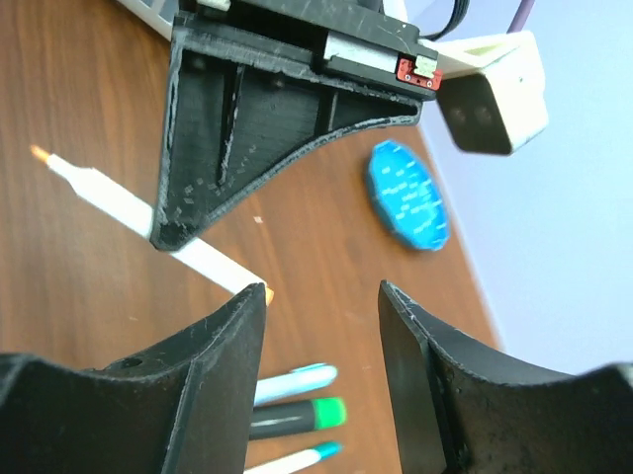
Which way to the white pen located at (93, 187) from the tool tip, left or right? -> Hmm, left.
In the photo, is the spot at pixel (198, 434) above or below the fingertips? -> In the photo, the spot at pixel (198, 434) is below the fingertips.
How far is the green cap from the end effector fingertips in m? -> 0.259 meters from the fingertips.
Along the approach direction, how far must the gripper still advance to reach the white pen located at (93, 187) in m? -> Still 0.031 meters.
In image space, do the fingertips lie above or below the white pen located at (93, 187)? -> In the picture, the fingertips are below the white pen located at (93, 187).
